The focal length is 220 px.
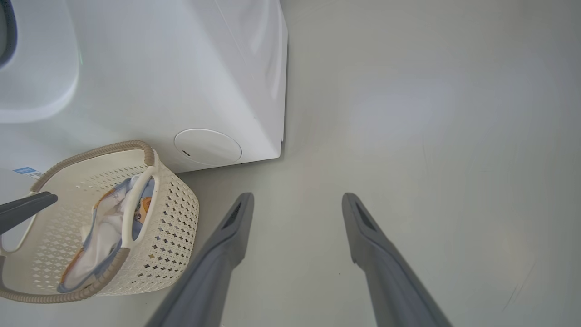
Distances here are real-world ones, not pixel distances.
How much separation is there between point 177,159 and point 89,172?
0.544 feet

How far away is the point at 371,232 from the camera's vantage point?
8.0cm

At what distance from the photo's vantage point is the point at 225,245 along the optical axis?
72 millimetres

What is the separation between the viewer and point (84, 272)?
0.286 m

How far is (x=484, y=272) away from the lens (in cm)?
23.4

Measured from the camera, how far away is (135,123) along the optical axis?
305 millimetres

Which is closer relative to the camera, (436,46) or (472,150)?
(472,150)

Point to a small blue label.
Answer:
[25,171]

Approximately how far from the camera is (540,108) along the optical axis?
299mm

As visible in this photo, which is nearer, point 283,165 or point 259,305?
point 259,305

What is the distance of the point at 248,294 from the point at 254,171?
18.8 centimetres

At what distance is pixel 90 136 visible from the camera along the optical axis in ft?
1.091

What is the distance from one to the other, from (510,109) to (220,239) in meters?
0.428

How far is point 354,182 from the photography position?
0.332 metres

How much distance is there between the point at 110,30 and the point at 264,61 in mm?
201

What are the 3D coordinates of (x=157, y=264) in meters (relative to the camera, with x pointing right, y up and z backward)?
(-0.169, -0.132, -0.287)

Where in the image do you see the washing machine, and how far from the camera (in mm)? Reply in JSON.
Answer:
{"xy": [218, 68], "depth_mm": 226}

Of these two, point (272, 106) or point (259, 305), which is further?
point (272, 106)

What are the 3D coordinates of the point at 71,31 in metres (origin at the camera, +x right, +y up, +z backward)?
(-0.199, 0.120, -0.195)

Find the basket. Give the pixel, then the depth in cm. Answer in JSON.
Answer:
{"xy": [177, 217], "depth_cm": 32.6}
